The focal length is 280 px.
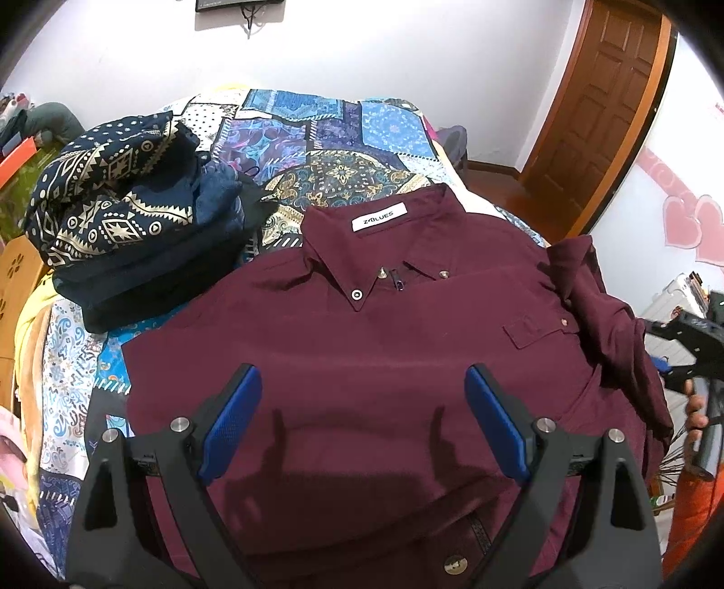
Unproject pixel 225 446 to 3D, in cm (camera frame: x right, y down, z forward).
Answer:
(-4.4, 4.9, 7.1)

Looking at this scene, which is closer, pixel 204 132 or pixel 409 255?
pixel 409 255

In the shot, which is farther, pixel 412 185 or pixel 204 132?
pixel 204 132

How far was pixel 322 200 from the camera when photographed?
33.0 cm

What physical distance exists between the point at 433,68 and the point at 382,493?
1.730 metres

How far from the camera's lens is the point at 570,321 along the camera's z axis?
8.51 inches

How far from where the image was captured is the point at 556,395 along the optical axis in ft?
0.518

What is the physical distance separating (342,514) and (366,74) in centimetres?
158.5

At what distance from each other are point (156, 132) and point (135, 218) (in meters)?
0.077

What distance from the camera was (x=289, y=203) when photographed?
337 mm

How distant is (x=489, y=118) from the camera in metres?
1.485

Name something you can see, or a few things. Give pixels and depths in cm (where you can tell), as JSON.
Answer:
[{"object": "wooden door", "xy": [602, 104]}, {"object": "patchwork bedspread", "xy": [317, 136]}, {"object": "maroon button-up shirt", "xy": [362, 345], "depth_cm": 21.3}]

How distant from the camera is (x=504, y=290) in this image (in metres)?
0.243

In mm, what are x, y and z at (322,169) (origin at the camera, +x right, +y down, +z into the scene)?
(-54, -164, 343)

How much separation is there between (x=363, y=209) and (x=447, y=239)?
0.103 metres

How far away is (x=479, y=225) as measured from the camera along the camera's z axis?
0.973 ft

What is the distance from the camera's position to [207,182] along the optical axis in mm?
220

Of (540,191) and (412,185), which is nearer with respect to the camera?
(412,185)
